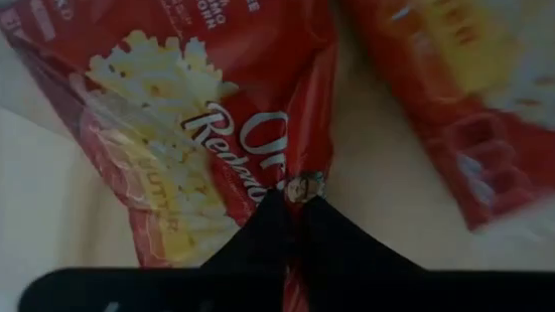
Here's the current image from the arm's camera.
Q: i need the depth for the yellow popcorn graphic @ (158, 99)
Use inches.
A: approximately 4.1in
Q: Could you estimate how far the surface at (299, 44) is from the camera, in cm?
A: approximately 9.7cm
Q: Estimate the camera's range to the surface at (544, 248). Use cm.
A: approximately 12.9cm
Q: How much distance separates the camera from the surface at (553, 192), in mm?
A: approximately 110mm
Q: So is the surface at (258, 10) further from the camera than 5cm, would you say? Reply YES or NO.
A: YES
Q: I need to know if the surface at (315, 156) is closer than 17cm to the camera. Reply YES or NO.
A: YES
